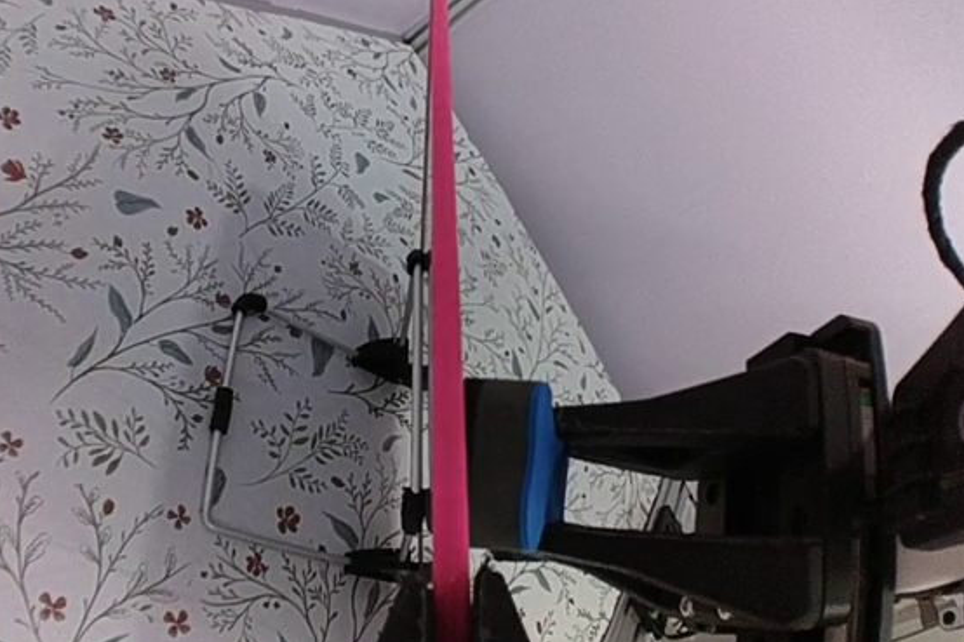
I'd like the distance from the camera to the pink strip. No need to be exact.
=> 118mm.
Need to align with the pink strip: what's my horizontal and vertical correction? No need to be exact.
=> 1mm left; 24mm up.
